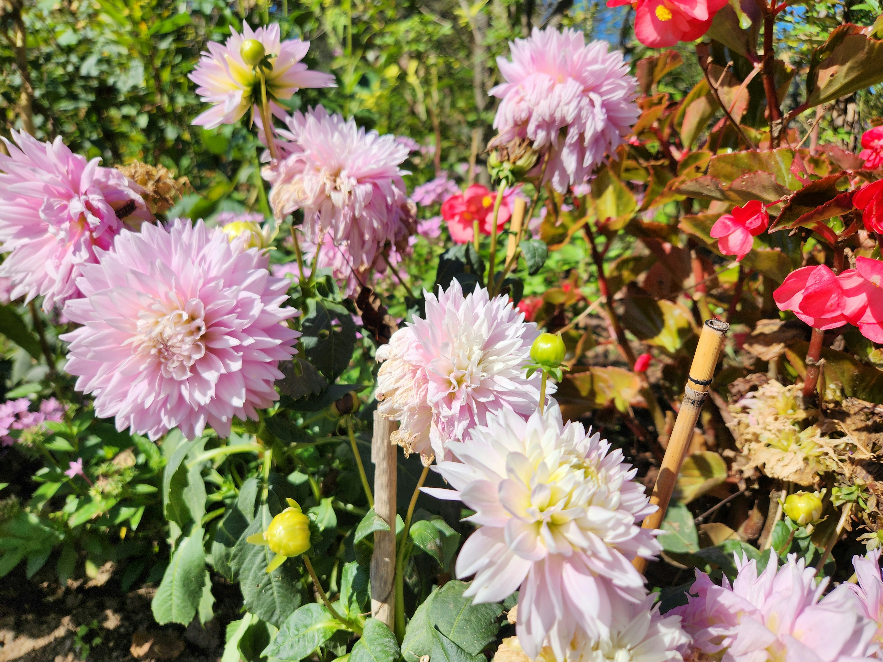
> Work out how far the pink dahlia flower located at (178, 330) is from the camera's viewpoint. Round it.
39 centimetres.
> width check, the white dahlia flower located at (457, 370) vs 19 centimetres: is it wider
Nope.
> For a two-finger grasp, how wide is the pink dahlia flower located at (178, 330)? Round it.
15 centimetres.
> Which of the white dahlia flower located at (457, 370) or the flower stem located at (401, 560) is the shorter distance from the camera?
The white dahlia flower.
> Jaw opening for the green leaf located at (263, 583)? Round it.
5 centimetres.
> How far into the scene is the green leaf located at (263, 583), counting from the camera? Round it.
48 centimetres.
